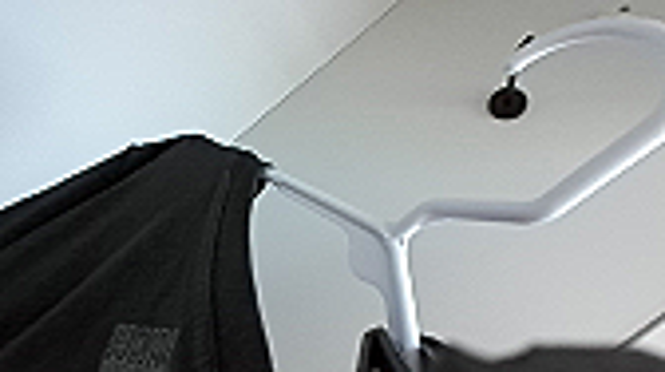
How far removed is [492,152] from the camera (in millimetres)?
420
